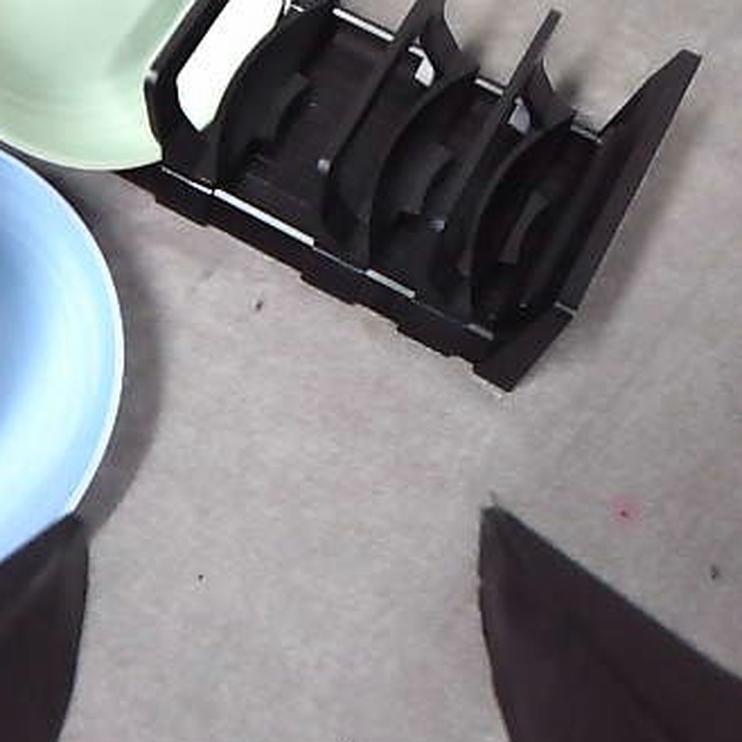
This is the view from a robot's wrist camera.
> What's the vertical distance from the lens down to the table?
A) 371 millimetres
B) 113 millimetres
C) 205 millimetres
A
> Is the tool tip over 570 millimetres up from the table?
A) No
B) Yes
A
